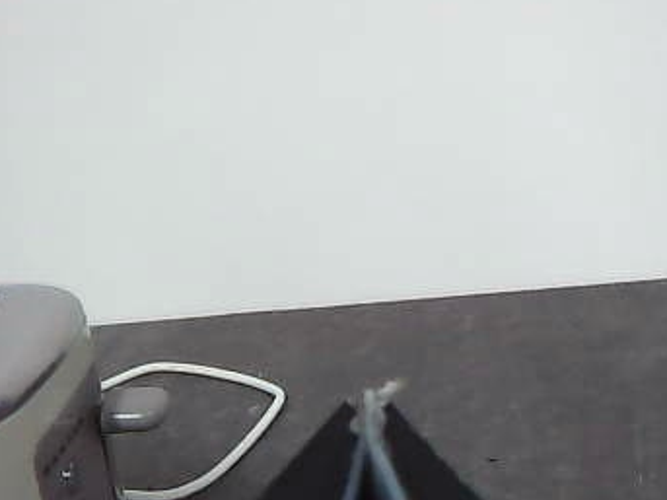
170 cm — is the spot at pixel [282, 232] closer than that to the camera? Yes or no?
yes
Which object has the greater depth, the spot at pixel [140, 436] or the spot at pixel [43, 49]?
the spot at pixel [43, 49]
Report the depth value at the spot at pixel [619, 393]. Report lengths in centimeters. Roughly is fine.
63 cm
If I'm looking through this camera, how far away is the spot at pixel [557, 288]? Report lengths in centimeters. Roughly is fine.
82 cm
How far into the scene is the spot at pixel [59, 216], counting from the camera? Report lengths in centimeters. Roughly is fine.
83 cm
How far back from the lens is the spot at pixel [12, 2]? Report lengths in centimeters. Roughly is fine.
76 cm
